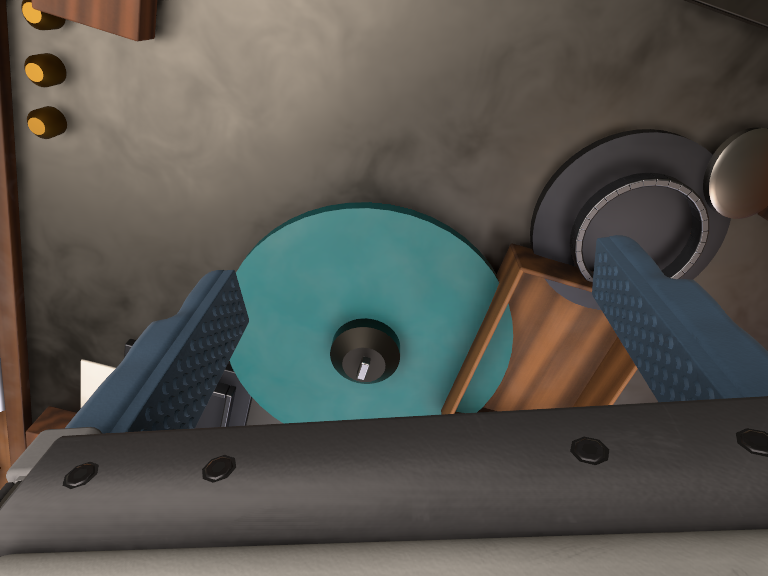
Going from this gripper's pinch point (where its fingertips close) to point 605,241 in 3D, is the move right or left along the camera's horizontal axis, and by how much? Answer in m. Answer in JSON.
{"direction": "right", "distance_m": 0.055}

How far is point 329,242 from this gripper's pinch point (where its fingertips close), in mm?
385

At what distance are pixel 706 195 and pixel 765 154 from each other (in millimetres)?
61

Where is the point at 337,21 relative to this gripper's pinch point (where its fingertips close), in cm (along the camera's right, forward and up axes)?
(-5.1, 29.8, 23.6)

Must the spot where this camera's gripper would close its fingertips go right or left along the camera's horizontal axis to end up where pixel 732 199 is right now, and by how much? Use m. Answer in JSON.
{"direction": "right", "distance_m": 0.328}

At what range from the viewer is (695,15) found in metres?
0.447

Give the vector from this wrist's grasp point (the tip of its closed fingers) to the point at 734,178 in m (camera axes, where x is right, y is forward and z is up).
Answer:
(0.324, 0.326, 0.102)

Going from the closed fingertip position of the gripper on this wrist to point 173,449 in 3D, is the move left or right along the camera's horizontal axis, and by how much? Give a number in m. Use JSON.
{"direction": "left", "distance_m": 0.040}

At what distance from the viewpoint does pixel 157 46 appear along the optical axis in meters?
0.479

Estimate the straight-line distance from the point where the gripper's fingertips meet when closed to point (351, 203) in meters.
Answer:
0.387

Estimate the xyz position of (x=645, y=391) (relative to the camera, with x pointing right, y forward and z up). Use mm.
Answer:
(329, 650, -130)

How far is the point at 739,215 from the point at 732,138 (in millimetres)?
77

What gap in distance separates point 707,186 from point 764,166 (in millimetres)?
55

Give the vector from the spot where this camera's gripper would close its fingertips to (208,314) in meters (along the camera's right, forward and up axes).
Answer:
(-0.057, -0.021, -0.009)

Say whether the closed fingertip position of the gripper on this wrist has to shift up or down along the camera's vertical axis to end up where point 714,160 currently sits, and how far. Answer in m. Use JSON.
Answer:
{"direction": "up", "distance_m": 0.118}

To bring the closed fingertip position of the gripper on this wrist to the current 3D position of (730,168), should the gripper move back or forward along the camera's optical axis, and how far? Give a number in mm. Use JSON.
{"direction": "forward", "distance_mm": 322}

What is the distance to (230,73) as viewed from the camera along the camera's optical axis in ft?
1.600

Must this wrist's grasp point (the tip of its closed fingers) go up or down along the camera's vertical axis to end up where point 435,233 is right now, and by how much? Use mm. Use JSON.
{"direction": "up", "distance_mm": 54}

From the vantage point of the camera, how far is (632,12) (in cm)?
44.8

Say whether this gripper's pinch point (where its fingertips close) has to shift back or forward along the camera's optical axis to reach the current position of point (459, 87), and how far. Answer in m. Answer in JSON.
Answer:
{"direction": "forward", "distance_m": 0.321}
